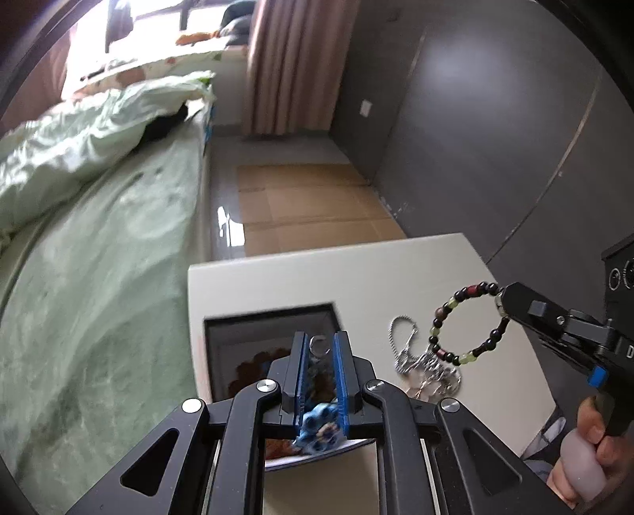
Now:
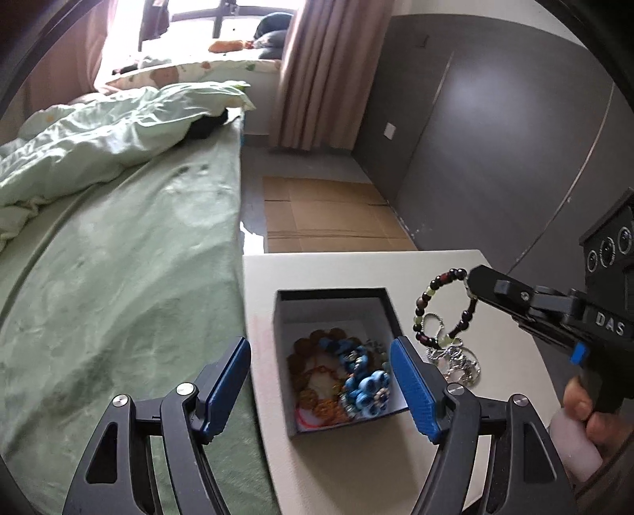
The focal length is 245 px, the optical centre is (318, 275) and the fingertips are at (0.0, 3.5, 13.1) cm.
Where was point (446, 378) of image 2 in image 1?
[419, 392]
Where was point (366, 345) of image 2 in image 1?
[314, 369]
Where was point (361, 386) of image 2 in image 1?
[303, 421]
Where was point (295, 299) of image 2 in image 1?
[226, 325]
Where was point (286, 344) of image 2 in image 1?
[226, 371]
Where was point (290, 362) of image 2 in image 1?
[231, 390]
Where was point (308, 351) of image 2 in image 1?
[251, 377]
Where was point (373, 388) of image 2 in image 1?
[313, 425]
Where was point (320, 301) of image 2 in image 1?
[258, 322]
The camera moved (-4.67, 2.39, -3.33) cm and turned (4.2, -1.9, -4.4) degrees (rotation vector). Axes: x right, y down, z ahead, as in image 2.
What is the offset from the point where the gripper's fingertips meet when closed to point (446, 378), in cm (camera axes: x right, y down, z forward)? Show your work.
In image 1: (419, 392)
Lens distortion: significant, but it mostly cancels in the depth
Corrected for the turn = (419, 392) rotated by (-4.2, 1.9, 4.4) degrees = (422, 425)
Disparity in y = 425 - 378 = 47 px
Pixels from centre = 425 - 275 = 150 px
Depth = (focal length * move down - pixels from centre * move ahead) / disparity = (245 * 2.39 - 150 * (-3.33)) / 47 = (585.55 - (-499.5)) / 47 = 1085.05 / 47 = 23.1 cm
Right of the camera: about 14.4 cm
Down from the camera: about 11.6 cm
Offset = (right, down, depth) - fingertips = (14.4, 11.6, 23.1) - (0.0, 3.5, 13.1) = (14.4, 8.1, 10.0) cm
Is that point where the fingertips would close? no
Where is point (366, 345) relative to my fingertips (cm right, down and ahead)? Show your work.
In image 1: (314, 369)
Lens distortion: small
Corrected for the turn = (314, 369) rotated by (-4.2, 1.9, 4.4) degrees = (314, 390)
Disparity in x = 314 - 366 = -52 px
Pixels from centre = 314 - 318 = -4 px
Depth = (focal length * move right - pixels from centre * move ahead) / disparity = (245 * (-4.67) - (-4) * (-3.33)) / (-52) = (-1144.15 - 13.32) / (-52) = -1157.47 / (-52) = 22.3 cm
Right of the camera: about 4.5 cm
Down from the camera: about 6.7 cm
Offset = (right, down, depth) - fingertips = (4.5, 6.7, 22.3) - (0.0, 3.5, 13.1) = (4.5, 3.2, 9.2) cm
Is that point where the fingertips would close? no
